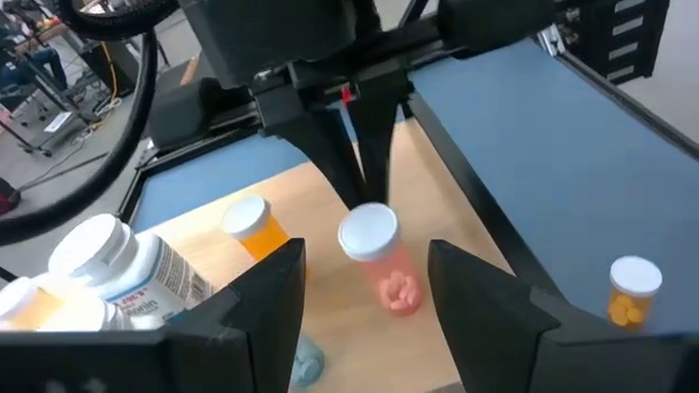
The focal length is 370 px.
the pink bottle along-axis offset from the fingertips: 0.041 m
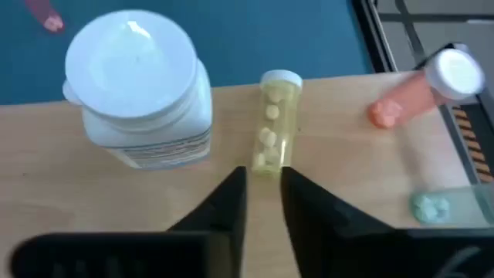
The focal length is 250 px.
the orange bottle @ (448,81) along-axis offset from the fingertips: 0.033 m
